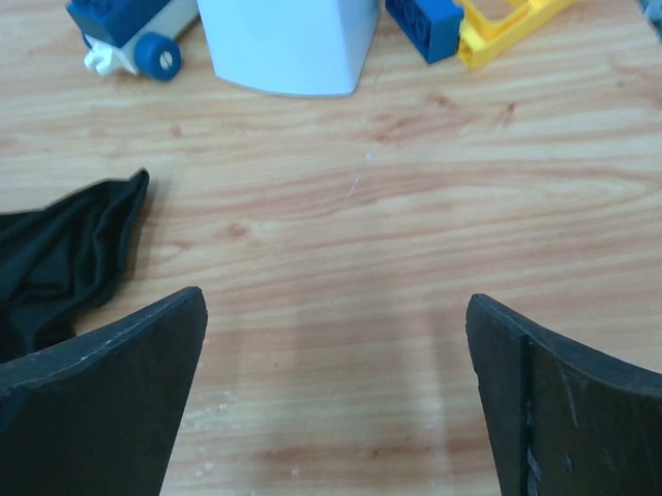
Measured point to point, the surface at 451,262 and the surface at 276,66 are 153 mm apart.
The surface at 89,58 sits 278 mm from the camera.
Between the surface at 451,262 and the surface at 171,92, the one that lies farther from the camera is the surface at 171,92.
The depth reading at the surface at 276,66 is 261 mm.
